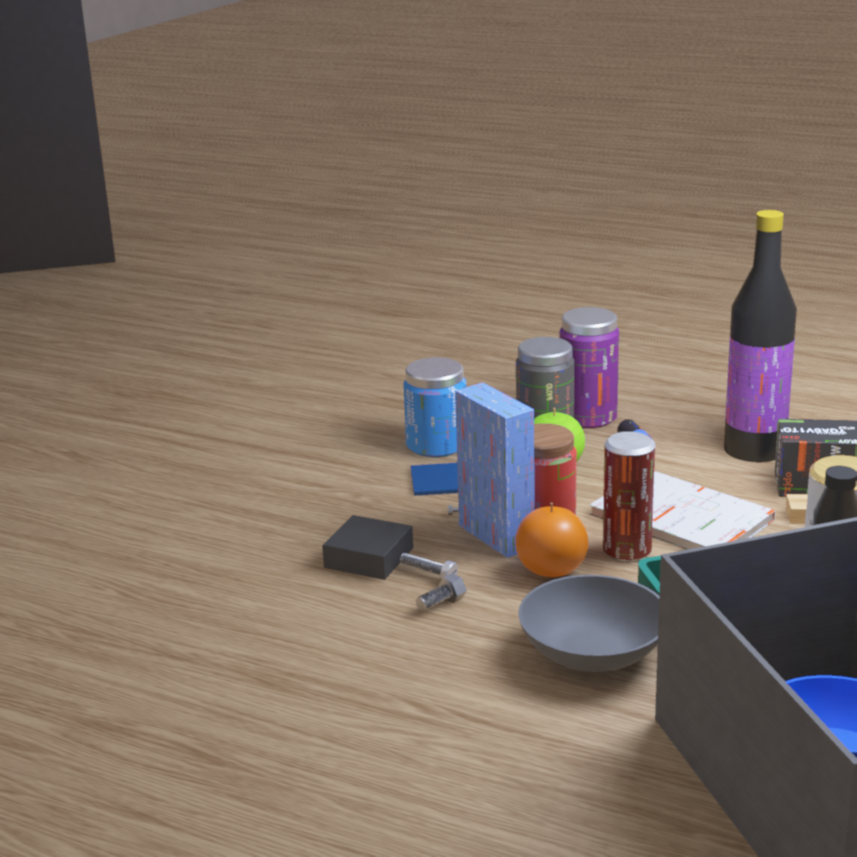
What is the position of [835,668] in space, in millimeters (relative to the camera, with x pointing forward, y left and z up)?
(1334, -375, -221)

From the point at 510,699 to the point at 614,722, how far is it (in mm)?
100

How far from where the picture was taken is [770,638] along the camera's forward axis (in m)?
1.30

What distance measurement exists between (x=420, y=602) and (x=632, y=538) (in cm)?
24.3

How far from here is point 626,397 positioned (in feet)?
6.41

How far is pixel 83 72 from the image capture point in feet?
7.96

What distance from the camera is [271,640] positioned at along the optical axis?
1.44 m

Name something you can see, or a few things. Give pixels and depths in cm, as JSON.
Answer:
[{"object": "bowl", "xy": [591, 621], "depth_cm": 143.8}]

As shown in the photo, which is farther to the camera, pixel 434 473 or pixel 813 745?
pixel 434 473

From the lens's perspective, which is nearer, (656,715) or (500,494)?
(656,715)

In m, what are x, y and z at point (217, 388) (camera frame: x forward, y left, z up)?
(2.032, 0.297, 0.056)

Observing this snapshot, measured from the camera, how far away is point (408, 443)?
1817 millimetres

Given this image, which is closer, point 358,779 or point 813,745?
point 813,745

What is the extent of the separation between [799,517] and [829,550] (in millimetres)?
343

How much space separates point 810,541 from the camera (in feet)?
4.15

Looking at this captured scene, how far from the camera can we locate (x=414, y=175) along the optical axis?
3.04 metres

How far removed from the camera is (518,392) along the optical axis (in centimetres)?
180.8

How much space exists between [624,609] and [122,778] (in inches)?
20.06
